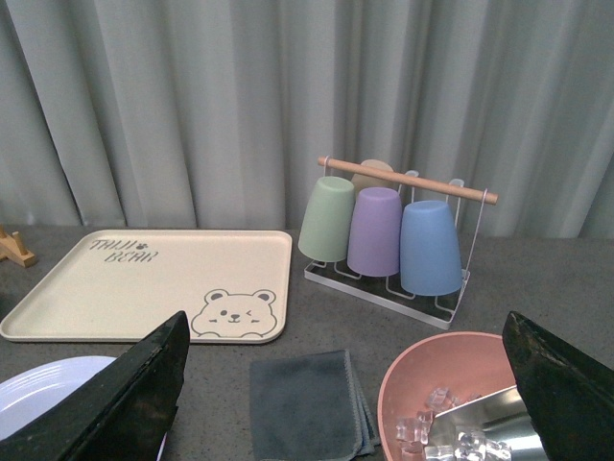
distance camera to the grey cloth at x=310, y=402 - 40.7 cm
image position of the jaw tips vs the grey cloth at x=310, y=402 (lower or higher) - higher
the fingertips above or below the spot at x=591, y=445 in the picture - above
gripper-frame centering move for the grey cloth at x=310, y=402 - left 0.6 cm and down 28.9 cm
